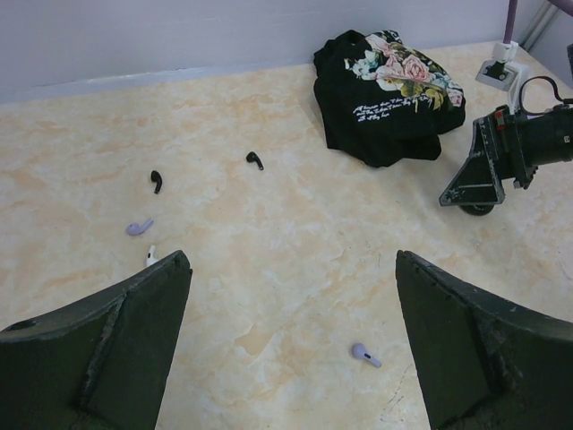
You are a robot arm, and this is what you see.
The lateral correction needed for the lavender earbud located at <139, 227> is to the left.
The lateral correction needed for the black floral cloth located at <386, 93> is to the right.
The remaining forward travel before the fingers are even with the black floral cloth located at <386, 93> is 40 centimetres.
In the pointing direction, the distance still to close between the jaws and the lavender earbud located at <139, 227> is 18 centimetres.
